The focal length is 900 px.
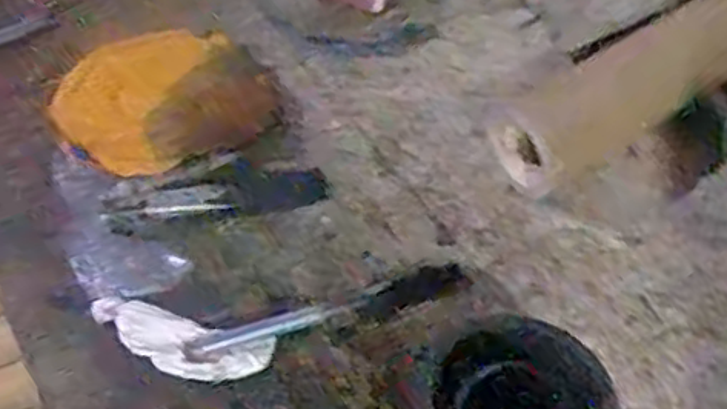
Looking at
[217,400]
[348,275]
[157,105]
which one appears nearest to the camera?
[217,400]

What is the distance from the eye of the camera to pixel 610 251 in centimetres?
64.4

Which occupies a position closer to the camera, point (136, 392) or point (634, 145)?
point (136, 392)

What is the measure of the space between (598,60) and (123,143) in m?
0.380

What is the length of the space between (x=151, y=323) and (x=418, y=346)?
0.172 metres

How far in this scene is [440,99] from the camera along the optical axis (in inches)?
29.41

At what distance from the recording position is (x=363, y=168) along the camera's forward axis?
2.261 ft

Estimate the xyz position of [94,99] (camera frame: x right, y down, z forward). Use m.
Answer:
(-0.205, -0.080, 0.694)

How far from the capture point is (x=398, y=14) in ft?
2.647

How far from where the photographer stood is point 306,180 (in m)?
0.672

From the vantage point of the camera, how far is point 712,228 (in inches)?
25.97

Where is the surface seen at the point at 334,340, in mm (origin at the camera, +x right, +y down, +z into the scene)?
(-19, 87, 577)

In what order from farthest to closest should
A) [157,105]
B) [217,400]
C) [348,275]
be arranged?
[157,105] > [348,275] > [217,400]

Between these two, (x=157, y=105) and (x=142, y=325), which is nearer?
(x=142, y=325)

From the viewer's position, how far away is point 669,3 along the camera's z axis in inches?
28.62

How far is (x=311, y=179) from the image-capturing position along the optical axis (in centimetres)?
67.3

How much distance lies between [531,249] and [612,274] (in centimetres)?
5.9

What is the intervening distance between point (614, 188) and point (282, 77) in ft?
0.909

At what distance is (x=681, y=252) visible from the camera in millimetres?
648

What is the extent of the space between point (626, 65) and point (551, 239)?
17.1cm

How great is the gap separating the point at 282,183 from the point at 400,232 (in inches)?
3.75

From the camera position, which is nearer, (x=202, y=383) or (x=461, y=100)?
(x=202, y=383)

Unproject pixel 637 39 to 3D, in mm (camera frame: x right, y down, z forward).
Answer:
(221, -133, 730)
